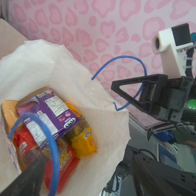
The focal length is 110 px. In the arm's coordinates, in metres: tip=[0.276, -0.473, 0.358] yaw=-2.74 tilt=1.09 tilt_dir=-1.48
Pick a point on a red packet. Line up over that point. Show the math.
Red packet: at (68, 163)
Going straight down, the gripper lands at: (30, 168)
Gap right in the image ≈ 0.089 m
Gap up in the image ≈ 0.010 m
Image right, in the arm's axes = (cos(yaw), sin(yaw)) = (cos(-2.74), sin(-2.74)) = (-0.920, -0.391)
Image up, in the arm's axes = (-sin(yaw), cos(yaw)) = (0.391, -0.920)
Move = gap right × image right + gap up × image up = 0.089 × (-0.920, -0.391) + 0.010 × (0.391, -0.920) = (-0.078, -0.044) m
New position = tip + move = (0.276, -0.473) + (-0.078, -0.044) = (0.198, -0.517) m
Length of the move = √((-0.078)² + (-0.044)²) = 0.090 m
Lined up to begin with (within 0.02 m)? 0.090 ≥ 0.02, so no
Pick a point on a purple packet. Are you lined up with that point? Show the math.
Purple packet: at (49, 111)
Going straight down, the gripper lands at: (30, 168)
Gap right in the image ≈ 0.002 m
Gap up in the image ≈ 0.131 m
Image right, in the arm's axes = (cos(yaw), sin(yaw)) = (cos(-2.74), sin(-2.74)) = (-0.920, -0.391)
Image up, in the arm's axes = (-sin(yaw), cos(yaw)) = (0.391, -0.920)
Move = gap right × image right + gap up × image up = 0.002 × (-0.920, -0.391) + 0.131 × (0.391, -0.920) = (0.049, -0.121) m
New position = tip + move = (0.276, -0.473) + (0.049, -0.121) = (0.325, -0.594) m
Length of the move = √(0.049² + (-0.121)²) = 0.131 m
Lined up (within 0.02 m)? 0.131 ≥ 0.02, so no
